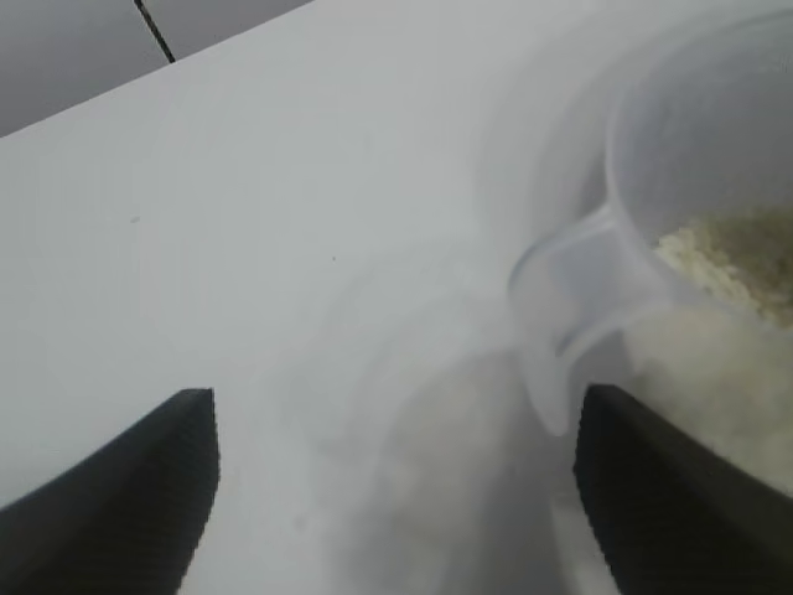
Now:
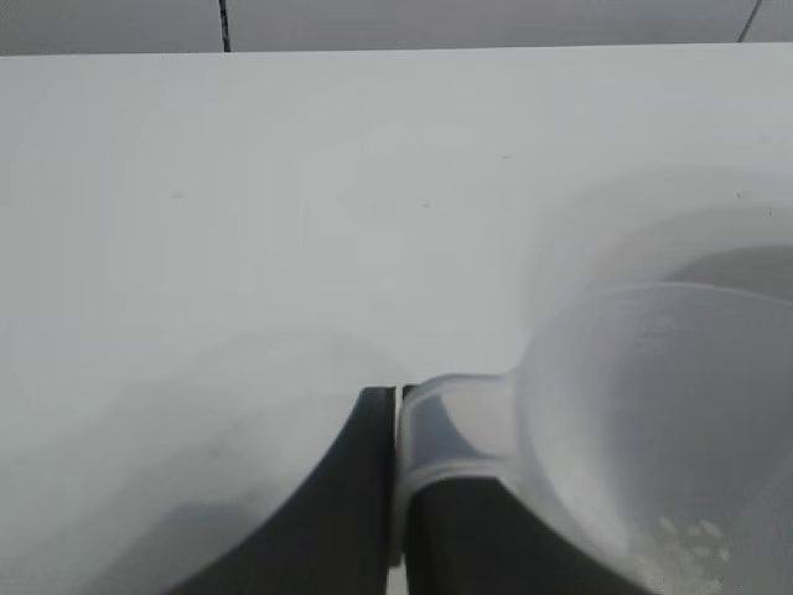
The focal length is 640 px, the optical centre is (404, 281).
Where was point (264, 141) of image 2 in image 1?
[206, 144]
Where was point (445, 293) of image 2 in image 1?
[402, 225]
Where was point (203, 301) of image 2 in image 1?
[175, 313]
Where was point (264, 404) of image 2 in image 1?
[246, 390]
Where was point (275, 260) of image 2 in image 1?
[234, 252]
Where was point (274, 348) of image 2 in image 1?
[247, 335]
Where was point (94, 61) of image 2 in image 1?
[44, 129]
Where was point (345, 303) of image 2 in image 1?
[306, 269]
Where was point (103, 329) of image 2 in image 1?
[91, 369]
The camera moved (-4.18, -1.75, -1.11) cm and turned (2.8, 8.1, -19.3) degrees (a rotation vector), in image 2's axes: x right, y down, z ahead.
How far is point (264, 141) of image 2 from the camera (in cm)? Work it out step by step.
Match in image 1: (206, 144)
Lens distortion: small
Corrected for the turn = (206, 144) rotated by (-2.8, -8.1, 19.3) degrees = (161, 95)
Shift in x = 161 − 264 = -103 px
Pixels from centre = 161 − 404 = -243 px
Depth = (focal length × move right − pixels from centre × move ahead) / shift = (640 × (-4.18) − (-243) × (-1.11)) / (-103) = (-2675.2 − 269.73) / (-103) = -2944.93 / (-103) = 28.6 cm
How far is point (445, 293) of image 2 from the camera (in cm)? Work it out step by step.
Match in image 1: (402, 225)
Lens distortion: small
Corrected for the turn = (402, 225) rotated by (-2.8, -8.1, 19.3) degrees = (326, 243)
Shift in x = 326 − 445 = -119 px
Pixels from centre = 326 − 404 = -78 px
Depth = (focal length × move right − pixels from centre × move ahead) / shift = (640 × (-4.18) − (-78) × (-1.11)) / (-119) = (-2675.2 − 86.58) / (-119) = -2761.78 / (-119) = 23.2 cm
